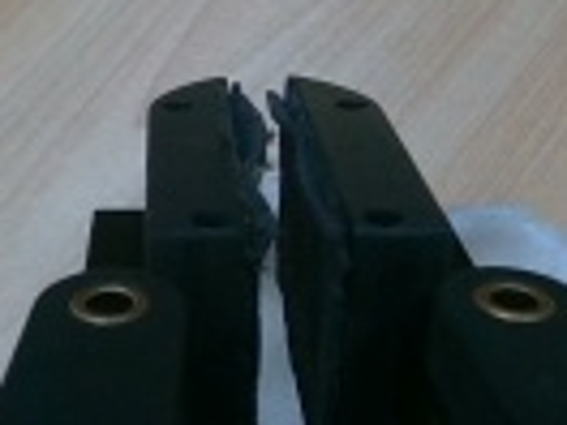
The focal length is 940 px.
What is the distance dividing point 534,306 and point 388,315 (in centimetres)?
1.2

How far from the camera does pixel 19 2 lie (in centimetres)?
17.2

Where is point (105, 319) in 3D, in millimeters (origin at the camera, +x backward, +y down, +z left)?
(-73, 8, 14)

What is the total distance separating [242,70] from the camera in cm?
16.1

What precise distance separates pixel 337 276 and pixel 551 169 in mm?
77

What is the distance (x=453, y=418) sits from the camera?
0.072 metres

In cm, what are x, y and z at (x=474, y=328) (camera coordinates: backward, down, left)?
(-7.3, 0.9, -1.4)

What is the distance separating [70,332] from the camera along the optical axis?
2.75 inches

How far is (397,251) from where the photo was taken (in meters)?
0.081

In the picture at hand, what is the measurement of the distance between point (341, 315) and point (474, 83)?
8.5 cm

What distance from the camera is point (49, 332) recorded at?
0.070m

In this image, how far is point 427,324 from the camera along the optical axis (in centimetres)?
8.3

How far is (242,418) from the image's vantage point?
8.6 cm

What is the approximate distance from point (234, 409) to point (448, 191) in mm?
74

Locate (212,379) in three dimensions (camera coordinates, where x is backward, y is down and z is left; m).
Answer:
(-0.084, 0.015, 0.007)

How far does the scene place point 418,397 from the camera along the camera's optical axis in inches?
3.35
